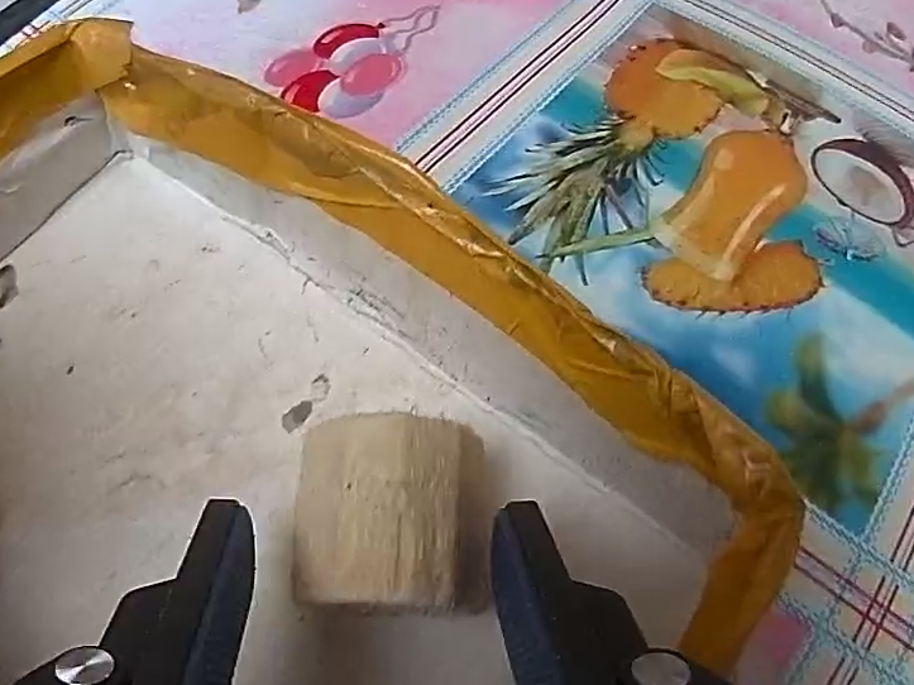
A gripper closing on the beige cut cylinder at (379, 478) needs an opening of about 1.0 inches.
The distance between the camera and the beige cut cylinder at (379, 478) comes out to 4.6 inches.
